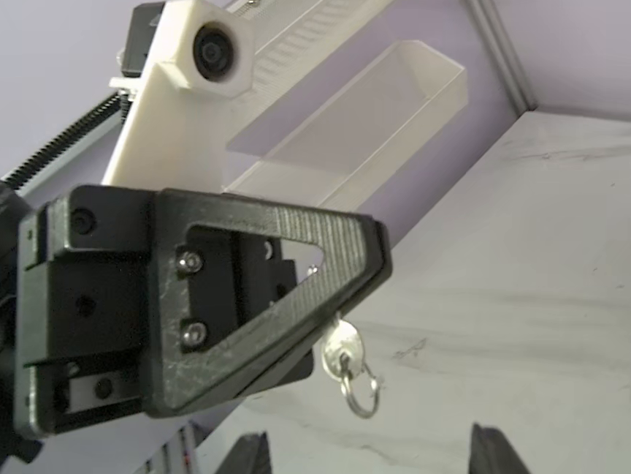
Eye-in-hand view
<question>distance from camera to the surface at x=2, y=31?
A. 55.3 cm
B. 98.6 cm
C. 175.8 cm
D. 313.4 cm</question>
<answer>A</answer>
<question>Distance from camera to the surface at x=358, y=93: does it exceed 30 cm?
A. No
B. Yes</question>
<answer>B</answer>
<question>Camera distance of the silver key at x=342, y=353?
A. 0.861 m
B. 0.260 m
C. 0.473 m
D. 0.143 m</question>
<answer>D</answer>
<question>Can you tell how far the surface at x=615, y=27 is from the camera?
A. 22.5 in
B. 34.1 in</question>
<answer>A</answer>
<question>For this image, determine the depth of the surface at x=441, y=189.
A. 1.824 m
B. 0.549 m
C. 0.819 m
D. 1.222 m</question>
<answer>C</answer>
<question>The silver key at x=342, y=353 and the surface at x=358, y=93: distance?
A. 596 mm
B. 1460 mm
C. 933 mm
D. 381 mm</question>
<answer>A</answer>
